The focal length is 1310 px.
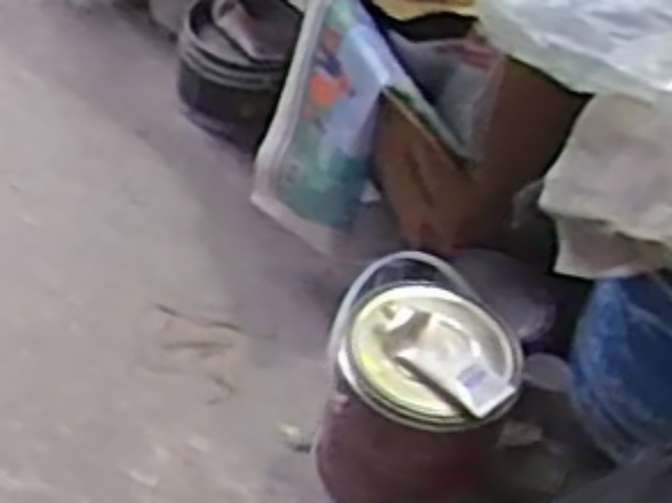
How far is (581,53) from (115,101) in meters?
0.620

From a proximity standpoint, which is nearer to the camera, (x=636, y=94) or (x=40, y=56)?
(x=636, y=94)

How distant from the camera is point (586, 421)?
4.120 ft

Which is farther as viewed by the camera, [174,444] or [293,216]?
[293,216]

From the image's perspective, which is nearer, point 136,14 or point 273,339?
point 273,339

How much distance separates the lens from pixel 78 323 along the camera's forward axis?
1271 millimetres

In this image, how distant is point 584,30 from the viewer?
1076mm

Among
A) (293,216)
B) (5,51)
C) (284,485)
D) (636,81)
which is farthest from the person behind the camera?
(5,51)

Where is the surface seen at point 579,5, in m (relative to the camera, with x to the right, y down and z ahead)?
(0.198, -0.200, 1.093)

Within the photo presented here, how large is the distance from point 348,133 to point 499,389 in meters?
0.288

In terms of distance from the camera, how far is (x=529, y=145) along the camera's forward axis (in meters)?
1.235

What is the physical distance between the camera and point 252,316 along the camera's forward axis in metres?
1.321

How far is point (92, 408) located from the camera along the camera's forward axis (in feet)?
3.952

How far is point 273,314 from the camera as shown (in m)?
1.324

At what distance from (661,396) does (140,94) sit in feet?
2.296

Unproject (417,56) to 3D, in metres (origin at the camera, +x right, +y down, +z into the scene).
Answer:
(0.077, -0.186, 1.264)

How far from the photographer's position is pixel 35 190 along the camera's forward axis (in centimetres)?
139.5

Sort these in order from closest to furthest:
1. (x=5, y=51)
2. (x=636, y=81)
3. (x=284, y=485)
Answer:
(x=636, y=81)
(x=284, y=485)
(x=5, y=51)

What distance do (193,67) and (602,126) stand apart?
549 millimetres

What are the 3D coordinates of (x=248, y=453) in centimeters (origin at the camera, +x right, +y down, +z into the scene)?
(-8.1, 18.7, 120.5)

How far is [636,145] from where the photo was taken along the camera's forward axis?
3.599 feet

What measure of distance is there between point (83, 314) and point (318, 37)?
35.3cm

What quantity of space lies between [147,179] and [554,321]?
469 mm
